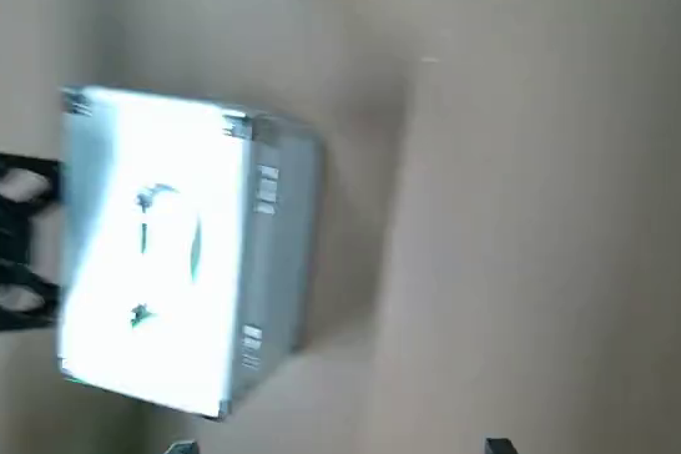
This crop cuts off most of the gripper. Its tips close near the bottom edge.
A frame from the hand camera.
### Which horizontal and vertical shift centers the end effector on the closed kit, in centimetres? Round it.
14 centimeters to the left / 5 centimeters up

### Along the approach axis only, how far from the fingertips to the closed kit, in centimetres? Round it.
22 centimeters

